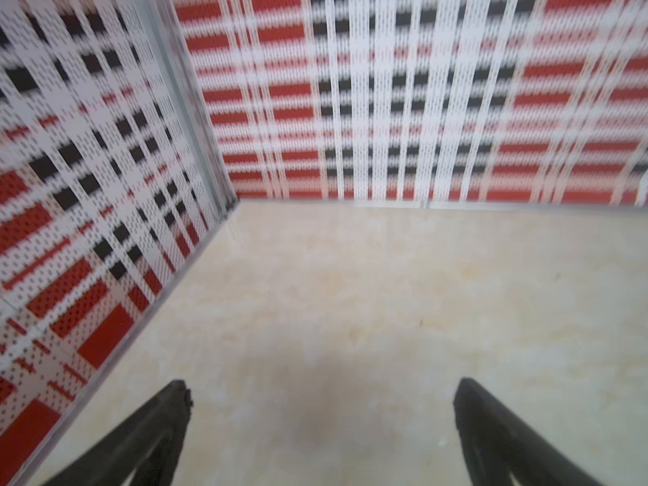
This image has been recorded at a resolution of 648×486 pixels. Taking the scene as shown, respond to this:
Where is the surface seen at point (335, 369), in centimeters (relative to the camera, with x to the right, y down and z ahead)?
(1.1, 11.4, 26.4)

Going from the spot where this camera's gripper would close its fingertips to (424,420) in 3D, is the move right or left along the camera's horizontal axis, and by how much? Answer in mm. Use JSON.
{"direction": "right", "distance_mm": 83}

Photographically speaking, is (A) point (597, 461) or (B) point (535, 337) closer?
(A) point (597, 461)

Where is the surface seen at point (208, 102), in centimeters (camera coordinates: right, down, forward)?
(-19.4, -22.2, 45.8)

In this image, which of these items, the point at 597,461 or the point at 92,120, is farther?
the point at 92,120

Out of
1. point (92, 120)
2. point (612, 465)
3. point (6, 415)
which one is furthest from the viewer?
point (92, 120)

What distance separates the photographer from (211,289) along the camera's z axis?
0.357 m

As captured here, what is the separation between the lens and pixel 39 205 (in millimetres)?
270

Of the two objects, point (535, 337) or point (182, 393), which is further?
point (535, 337)

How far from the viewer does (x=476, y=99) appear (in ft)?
1.305

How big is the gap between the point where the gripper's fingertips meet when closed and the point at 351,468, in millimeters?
158

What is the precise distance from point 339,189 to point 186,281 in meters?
0.305

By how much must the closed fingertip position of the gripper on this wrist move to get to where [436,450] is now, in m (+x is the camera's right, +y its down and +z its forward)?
(0.087, 0.098, 0.116)

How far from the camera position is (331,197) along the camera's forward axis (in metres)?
0.538

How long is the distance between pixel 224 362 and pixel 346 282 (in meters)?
0.159

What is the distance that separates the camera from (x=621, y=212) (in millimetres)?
387

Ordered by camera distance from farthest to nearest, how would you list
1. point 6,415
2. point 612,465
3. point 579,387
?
point 6,415
point 579,387
point 612,465

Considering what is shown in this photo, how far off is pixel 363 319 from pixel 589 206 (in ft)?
1.283

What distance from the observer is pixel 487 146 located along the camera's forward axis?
1.433ft

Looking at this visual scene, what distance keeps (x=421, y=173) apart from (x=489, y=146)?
0.346 ft

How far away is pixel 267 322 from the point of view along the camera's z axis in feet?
1.018

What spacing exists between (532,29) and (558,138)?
156mm

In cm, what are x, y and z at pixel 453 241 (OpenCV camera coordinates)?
(17.8, -0.2, 37.9)

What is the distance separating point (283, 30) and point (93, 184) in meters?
0.309

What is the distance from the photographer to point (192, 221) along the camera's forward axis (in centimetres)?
48.9

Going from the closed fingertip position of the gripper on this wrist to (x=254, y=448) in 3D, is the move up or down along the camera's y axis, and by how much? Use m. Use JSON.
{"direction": "down", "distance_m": 0.106}

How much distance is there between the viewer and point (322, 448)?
21.8 centimetres
